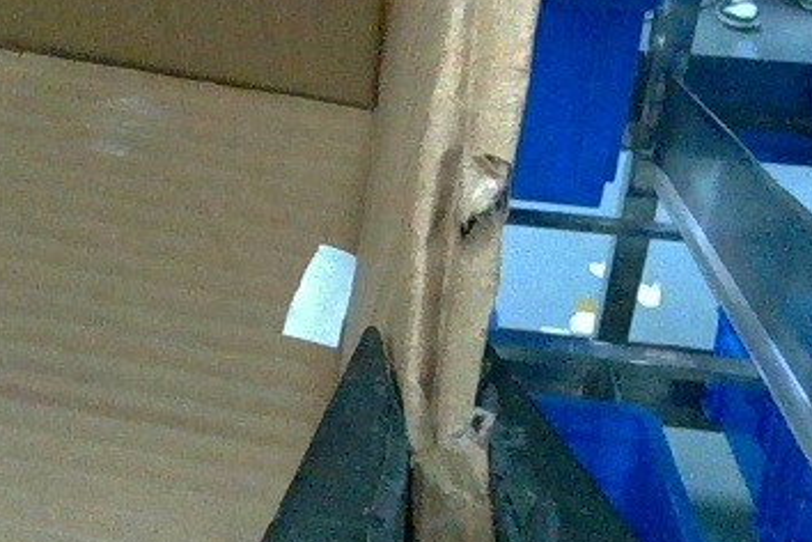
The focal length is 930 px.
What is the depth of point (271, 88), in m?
0.304
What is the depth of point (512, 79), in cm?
8.8
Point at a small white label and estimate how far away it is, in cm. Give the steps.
Pixel: (317, 306)
Opposite edges: (310, 340), (334, 249)
Size in the image = √((334 - 310)² + (340 - 249)²) = 94 px
Actual size ≈ 2.8 cm
Distance from the camera = focal length · actual size / size in the image = 930 · 2.8 / 94 = 27.7 cm
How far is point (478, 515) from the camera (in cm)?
7.5
